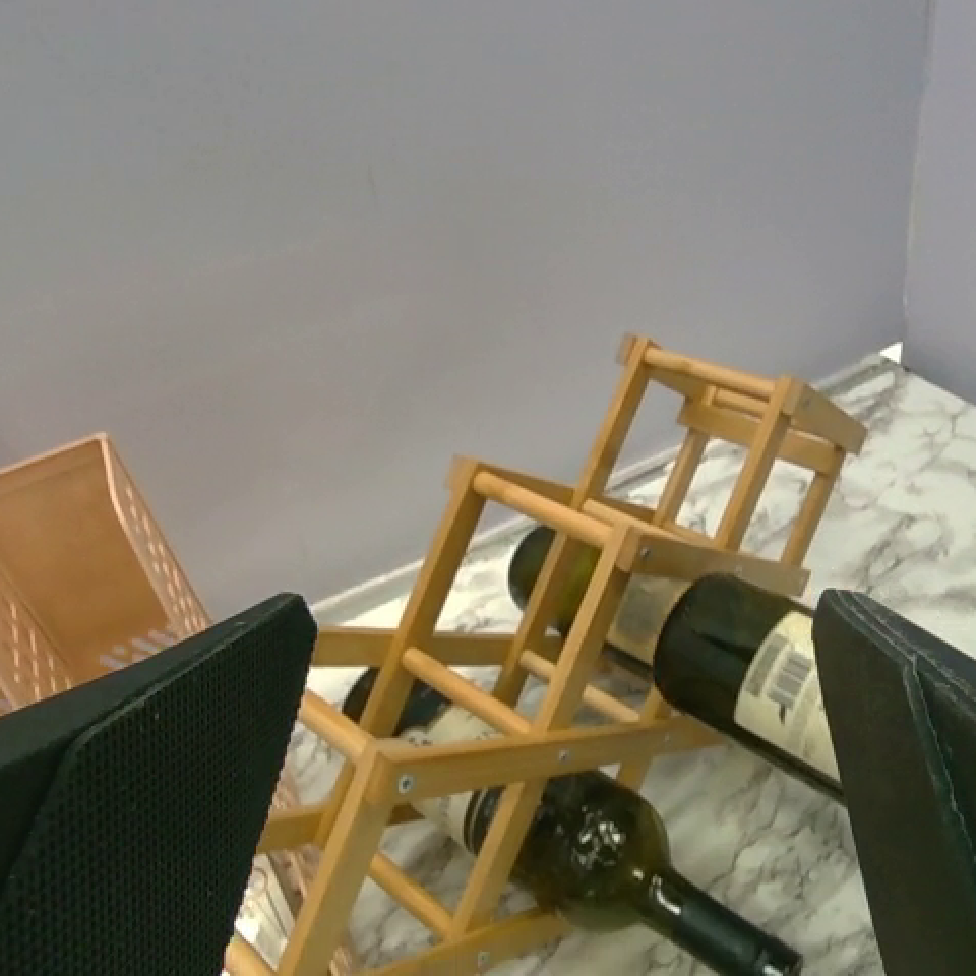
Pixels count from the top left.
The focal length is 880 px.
<question>After the wrist spins the camera 180 degrees about its viewing axis, where does the bottle at x=718, y=631 appear, right or left?
1) left 2) right</question>
<answer>1</answer>
<question>If the left side of the image is trimmed away right up to the gripper, is the bottle at x=718, y=631 removed?
1) no 2) yes</question>
<answer>1</answer>
<question>Sliding the wooden wine rack at x=777, y=417 straight sideways out of the frame, which way is the longer trip, left or right?
1) left 2) right</question>
<answer>1</answer>
